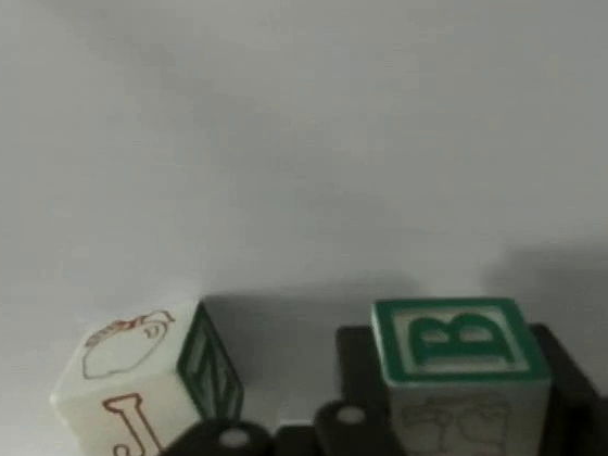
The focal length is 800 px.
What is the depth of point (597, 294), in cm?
18.2
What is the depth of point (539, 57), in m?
0.156
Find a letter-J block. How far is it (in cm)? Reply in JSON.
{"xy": [150, 379], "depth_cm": 16.5}
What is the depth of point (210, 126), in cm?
16.7
